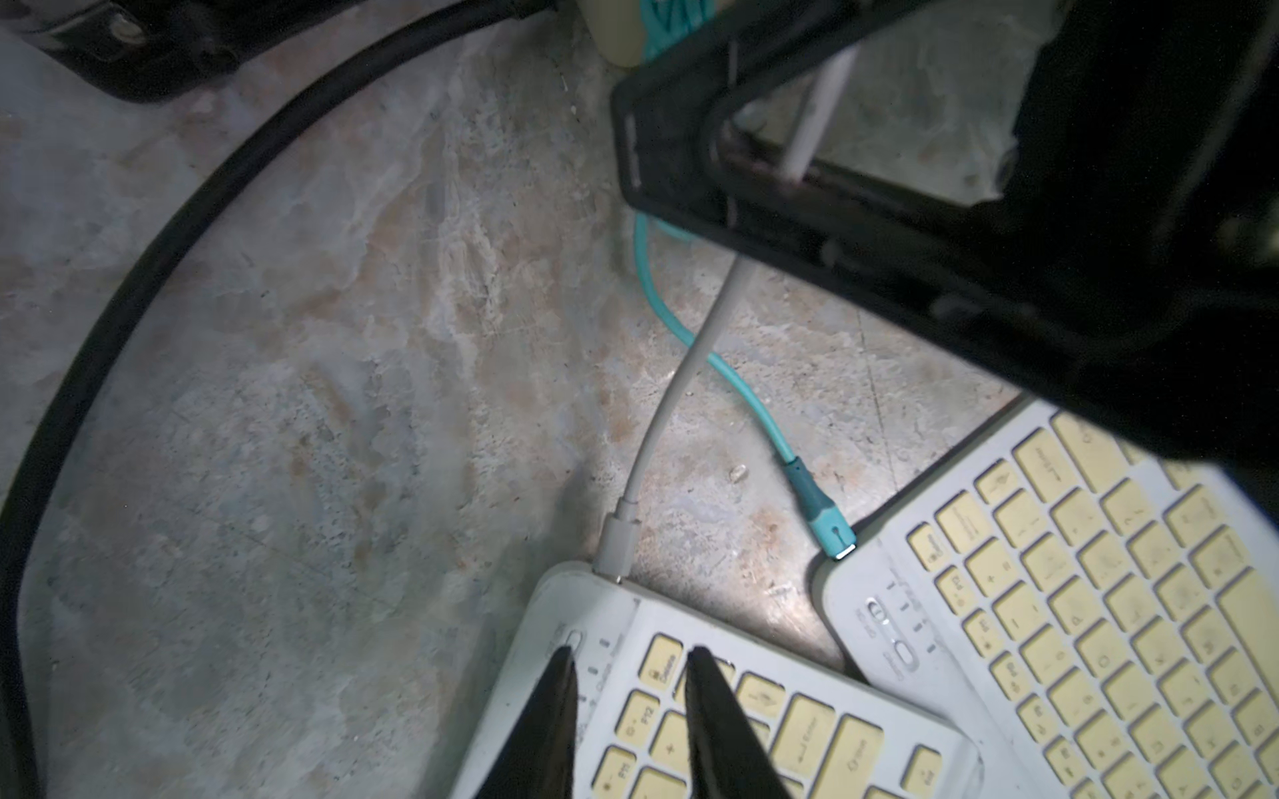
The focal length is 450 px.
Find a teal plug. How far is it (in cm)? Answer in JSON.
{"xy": [823, 517], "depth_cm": 14.4}
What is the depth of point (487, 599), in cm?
14.2
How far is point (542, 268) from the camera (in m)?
0.144
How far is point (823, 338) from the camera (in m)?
0.151
